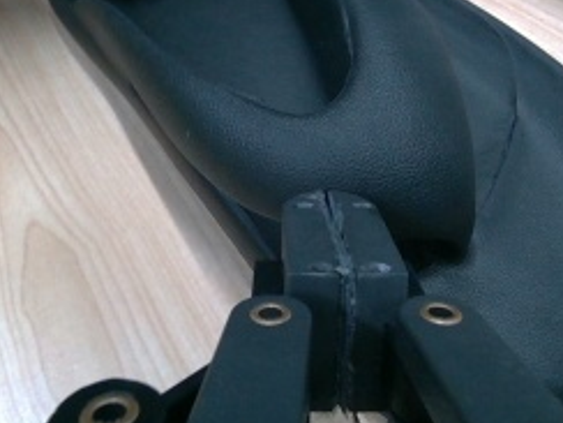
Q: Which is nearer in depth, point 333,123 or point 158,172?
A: point 333,123
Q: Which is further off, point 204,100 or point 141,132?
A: point 141,132
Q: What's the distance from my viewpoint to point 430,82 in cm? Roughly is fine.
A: 14 cm
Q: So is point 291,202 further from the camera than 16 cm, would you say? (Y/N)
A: N
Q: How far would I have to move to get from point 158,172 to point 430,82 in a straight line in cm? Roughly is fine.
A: 10 cm
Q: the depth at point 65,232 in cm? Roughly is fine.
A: 18 cm
